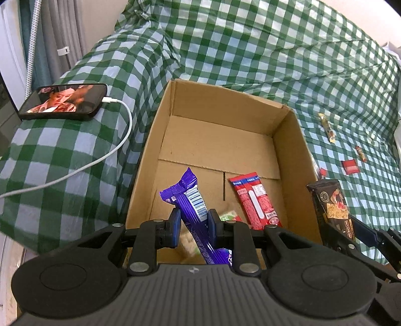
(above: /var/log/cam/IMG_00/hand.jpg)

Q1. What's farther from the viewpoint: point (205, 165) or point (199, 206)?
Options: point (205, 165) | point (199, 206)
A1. point (205, 165)

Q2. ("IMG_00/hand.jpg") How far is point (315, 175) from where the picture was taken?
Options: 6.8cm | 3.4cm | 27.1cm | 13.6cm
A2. 27.1cm

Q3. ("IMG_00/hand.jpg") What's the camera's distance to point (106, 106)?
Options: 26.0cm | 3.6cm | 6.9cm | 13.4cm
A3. 26.0cm

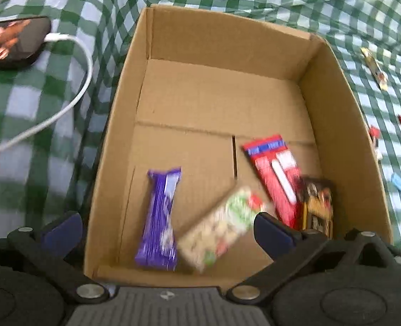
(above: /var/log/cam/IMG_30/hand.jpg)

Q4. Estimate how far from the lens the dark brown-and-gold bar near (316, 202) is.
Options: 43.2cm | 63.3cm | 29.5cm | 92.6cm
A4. 29.5cm

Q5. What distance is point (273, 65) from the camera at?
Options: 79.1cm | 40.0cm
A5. 40.0cm

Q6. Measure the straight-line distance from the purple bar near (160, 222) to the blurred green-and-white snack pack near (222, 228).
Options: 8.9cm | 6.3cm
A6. 6.3cm

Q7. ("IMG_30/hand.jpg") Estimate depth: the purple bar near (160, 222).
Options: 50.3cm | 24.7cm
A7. 24.7cm

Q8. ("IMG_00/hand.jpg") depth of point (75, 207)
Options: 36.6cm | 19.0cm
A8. 19.0cm

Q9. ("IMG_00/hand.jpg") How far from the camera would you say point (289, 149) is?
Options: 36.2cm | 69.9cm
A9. 36.2cm

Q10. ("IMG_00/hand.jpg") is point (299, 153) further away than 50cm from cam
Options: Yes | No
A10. No

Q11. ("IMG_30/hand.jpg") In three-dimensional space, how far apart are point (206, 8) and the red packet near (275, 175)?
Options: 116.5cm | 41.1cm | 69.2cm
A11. 41.1cm

